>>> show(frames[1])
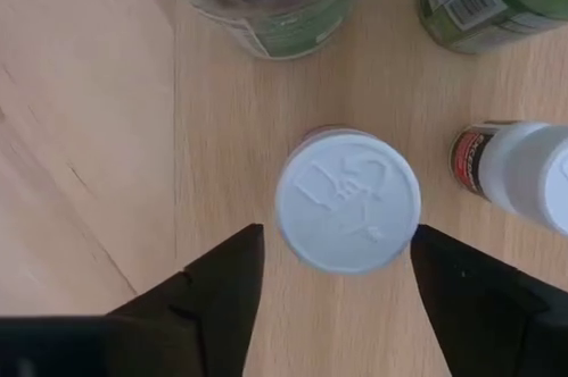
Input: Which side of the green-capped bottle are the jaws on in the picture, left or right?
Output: Left.
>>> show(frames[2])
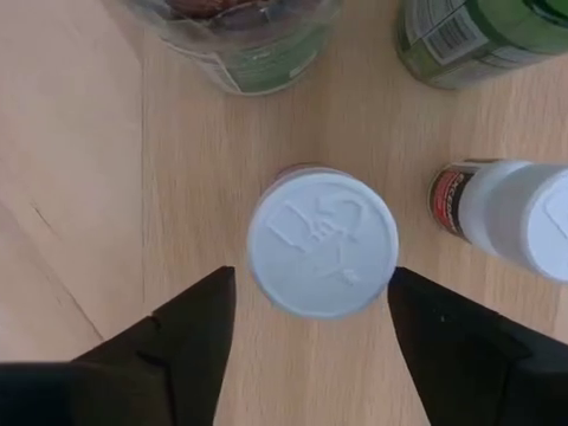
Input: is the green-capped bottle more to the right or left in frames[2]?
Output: Right.
